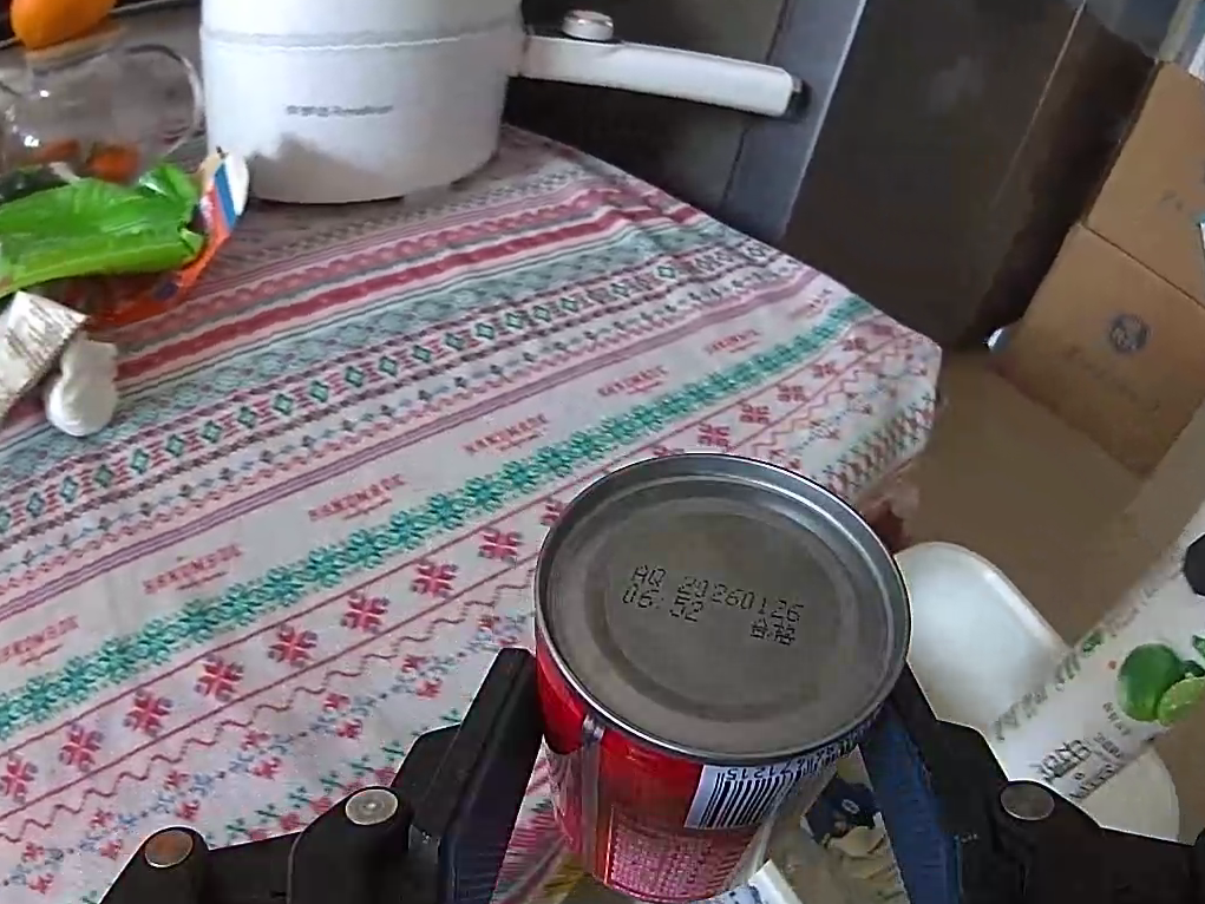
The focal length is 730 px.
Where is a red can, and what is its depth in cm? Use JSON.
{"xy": [721, 617], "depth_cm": 9.0}
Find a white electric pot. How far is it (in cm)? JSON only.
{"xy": [367, 41], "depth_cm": 32.0}
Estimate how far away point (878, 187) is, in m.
0.628
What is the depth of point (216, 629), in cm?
20.3
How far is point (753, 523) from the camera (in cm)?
9.9
